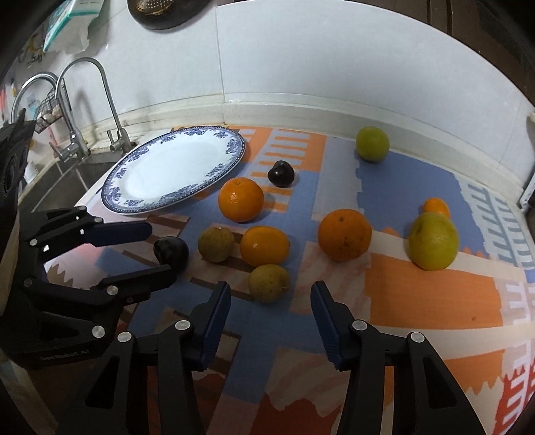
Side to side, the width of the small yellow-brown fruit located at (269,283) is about 2.7cm.
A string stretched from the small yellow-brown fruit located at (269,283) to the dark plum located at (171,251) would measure 7.7cm.
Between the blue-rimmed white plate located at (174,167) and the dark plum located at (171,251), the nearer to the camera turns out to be the dark plum.
